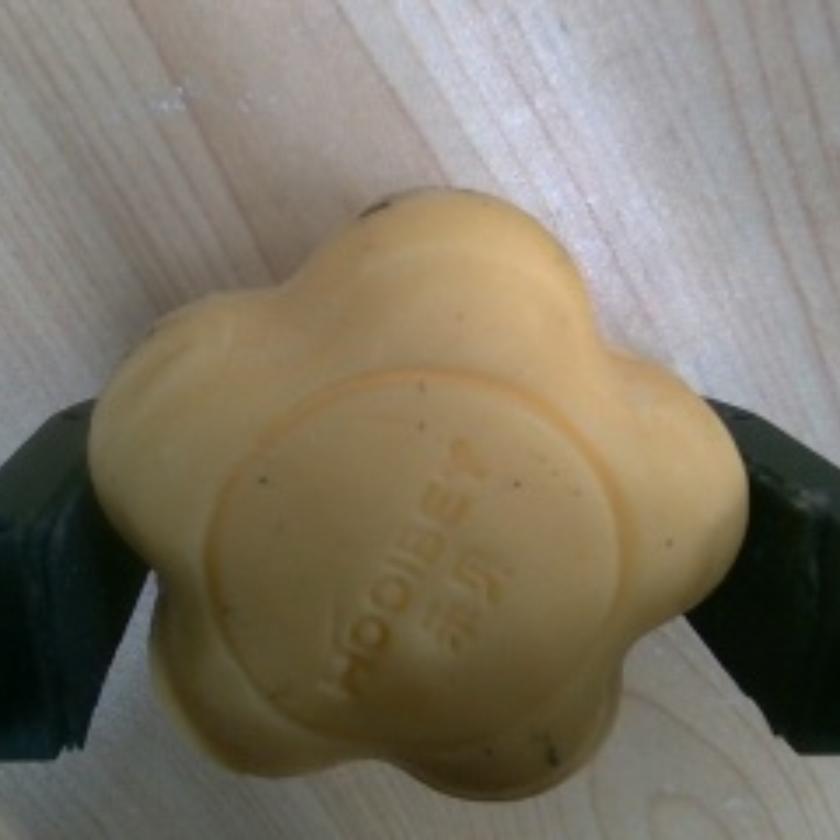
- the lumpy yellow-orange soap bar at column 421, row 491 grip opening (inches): 2
